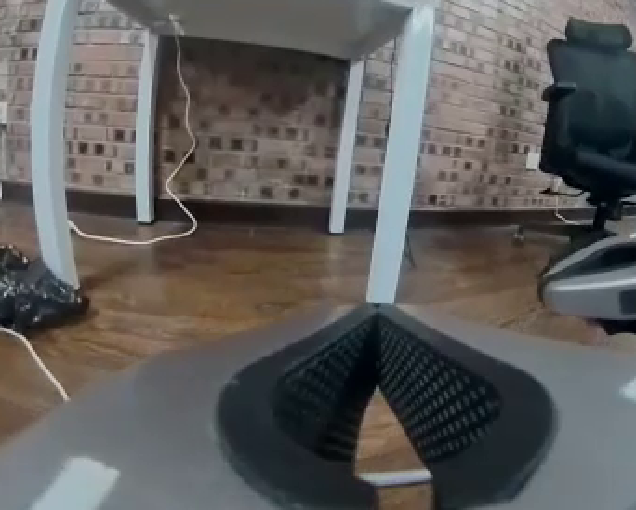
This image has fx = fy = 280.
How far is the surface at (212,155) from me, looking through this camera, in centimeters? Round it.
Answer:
approx. 100 cm
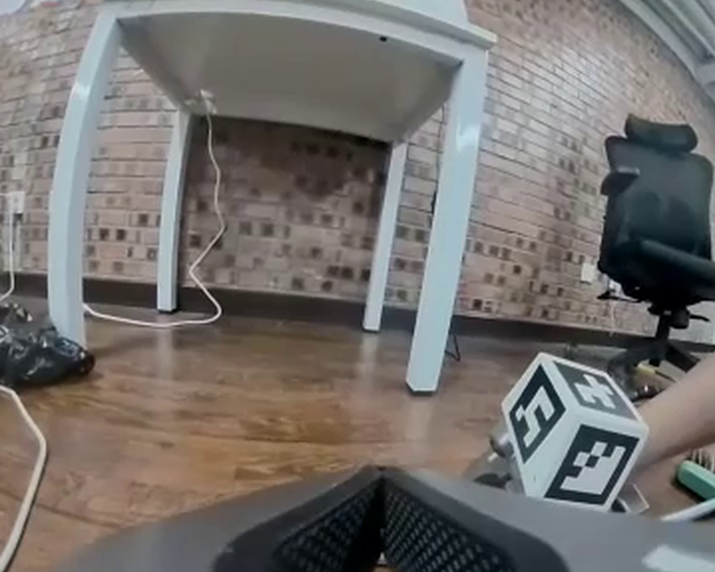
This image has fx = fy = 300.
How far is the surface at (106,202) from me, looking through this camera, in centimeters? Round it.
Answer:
approx. 93 cm
